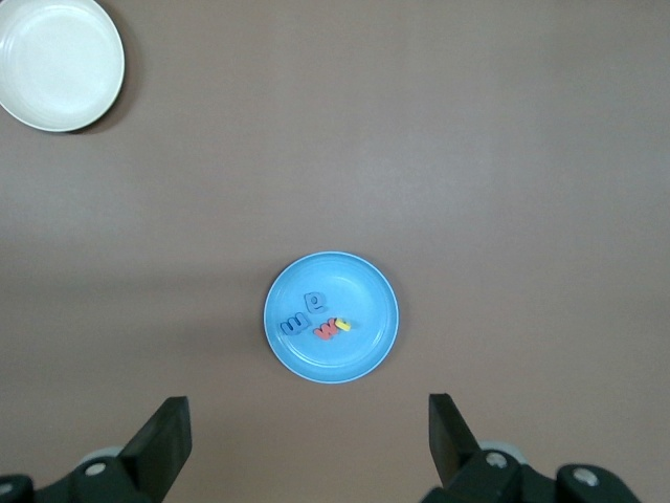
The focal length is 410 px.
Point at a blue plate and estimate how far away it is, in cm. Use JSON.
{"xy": [331, 304], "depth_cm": 61.3}
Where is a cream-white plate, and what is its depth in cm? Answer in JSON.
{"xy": [61, 47], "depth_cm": 57.9}
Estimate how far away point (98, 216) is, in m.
0.60
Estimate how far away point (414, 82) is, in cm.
59.0
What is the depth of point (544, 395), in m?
0.63
